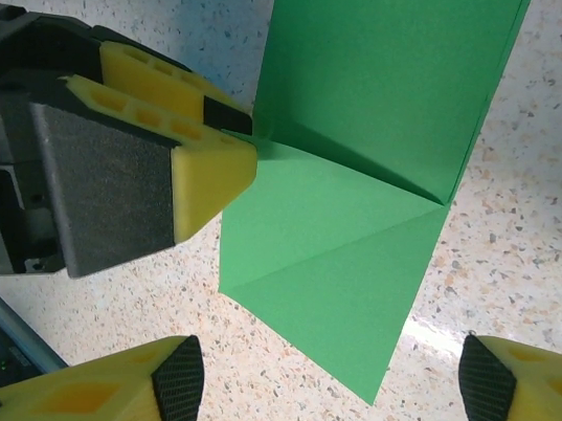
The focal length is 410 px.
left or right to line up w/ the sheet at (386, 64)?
right
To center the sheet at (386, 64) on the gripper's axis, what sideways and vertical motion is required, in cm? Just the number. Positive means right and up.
2.0, 5.2
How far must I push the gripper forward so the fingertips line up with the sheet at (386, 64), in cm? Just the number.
8.6
